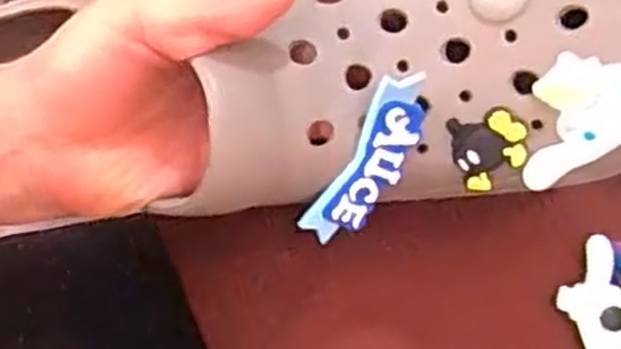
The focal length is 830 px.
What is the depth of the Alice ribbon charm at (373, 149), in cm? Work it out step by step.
Endpoints: (422, 76), (323, 245)
Real span: about 6.4 cm
Span in pixels = sqrt((422 - 323)^2 + (245 - 76)^2) = 196 px
Distance from the camera = focal length * real span / span in pixels = 830 * 6.4 / 196 = 27.1 cm
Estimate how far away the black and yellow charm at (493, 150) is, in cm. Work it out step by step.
Endpoints: (489, 110), (489, 192)
Real span: about 2.7 cm
Span in pixels = 192 - 110 = 82 px
Distance from the camera = focal length * real span / span in pixels = 830 * 2.7 / 82 = 27.3 cm
